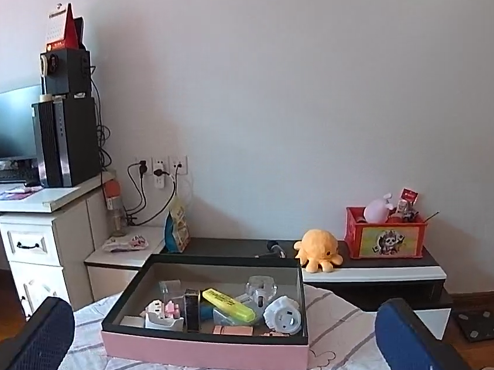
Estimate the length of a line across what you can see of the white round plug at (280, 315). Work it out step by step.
Physical size ≈ 5.3 cm
Edges: (263, 315), (301, 315)
Apparent size = 301 - 263 = 38 px
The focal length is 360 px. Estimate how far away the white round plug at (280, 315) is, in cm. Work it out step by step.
Depth = focal length * physical size / apparent size = 360 * 5.3 / 38 = 50.2 cm
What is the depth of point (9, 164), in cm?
174.7
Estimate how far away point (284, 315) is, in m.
0.48
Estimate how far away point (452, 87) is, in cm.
136.4
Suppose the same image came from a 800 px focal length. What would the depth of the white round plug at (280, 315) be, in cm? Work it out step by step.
Depth = focal length * physical size / apparent size = 800 * 5.3 / 38 = 111.6 cm
